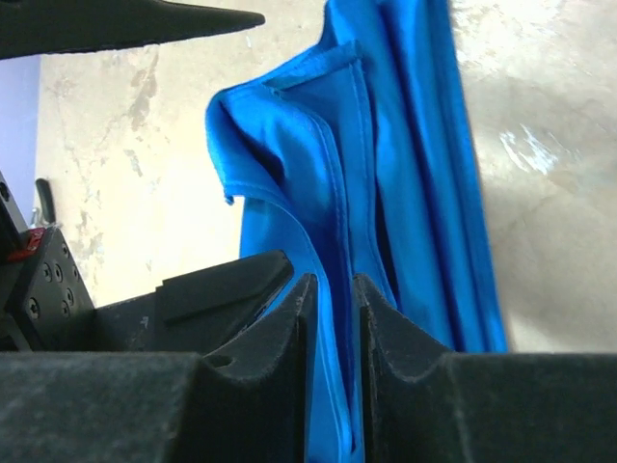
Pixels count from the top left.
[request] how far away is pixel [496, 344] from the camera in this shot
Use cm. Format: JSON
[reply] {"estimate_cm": 16.8}
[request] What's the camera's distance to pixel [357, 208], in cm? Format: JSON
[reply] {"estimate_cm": 20.2}
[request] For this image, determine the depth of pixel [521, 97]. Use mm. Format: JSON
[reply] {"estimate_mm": 160}
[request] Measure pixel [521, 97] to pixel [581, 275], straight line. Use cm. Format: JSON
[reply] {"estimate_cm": 7.3}
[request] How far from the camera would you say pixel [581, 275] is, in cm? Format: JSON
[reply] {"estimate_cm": 14.9}
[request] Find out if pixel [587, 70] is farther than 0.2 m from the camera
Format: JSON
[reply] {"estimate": false}
